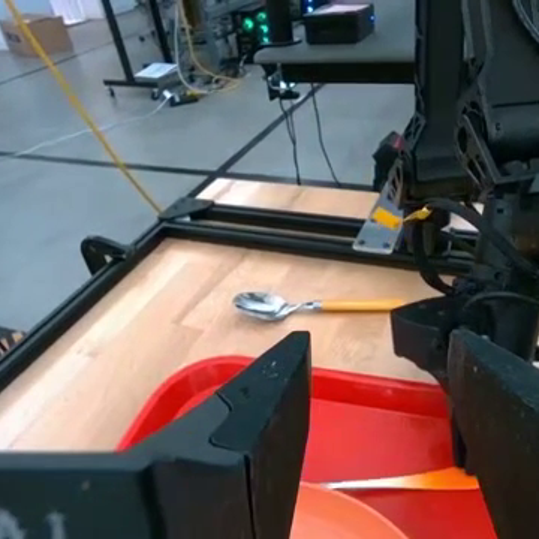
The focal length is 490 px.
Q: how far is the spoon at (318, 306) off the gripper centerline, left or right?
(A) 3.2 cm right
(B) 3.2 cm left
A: B
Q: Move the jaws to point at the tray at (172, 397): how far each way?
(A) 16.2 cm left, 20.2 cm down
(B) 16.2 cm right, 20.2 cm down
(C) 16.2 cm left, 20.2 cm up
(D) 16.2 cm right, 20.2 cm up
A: A
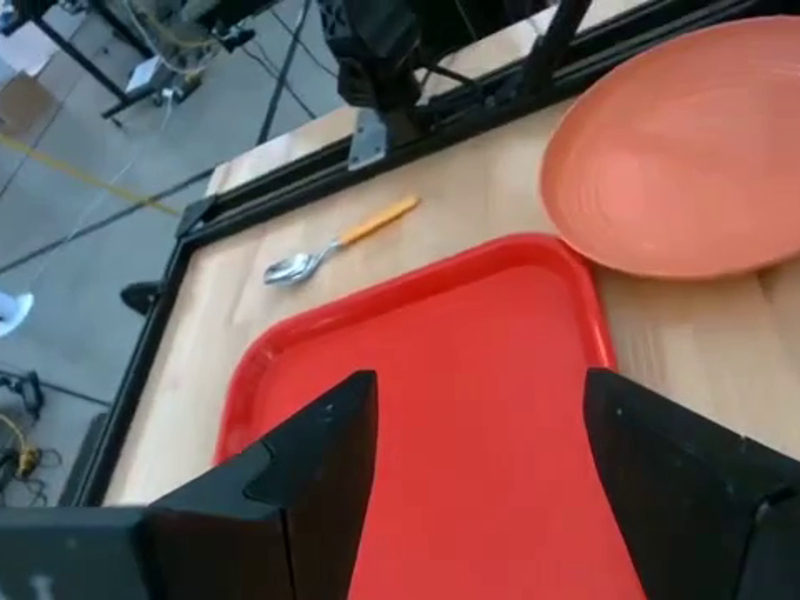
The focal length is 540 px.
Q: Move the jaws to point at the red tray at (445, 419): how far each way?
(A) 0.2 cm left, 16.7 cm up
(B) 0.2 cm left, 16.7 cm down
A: B
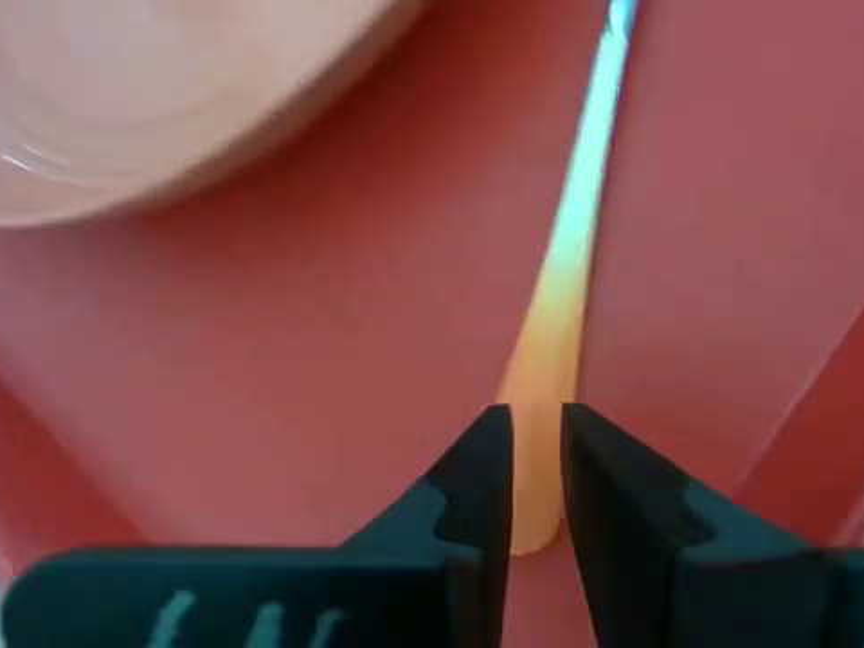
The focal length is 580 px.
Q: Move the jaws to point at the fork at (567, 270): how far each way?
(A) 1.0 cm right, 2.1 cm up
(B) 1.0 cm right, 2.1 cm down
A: A
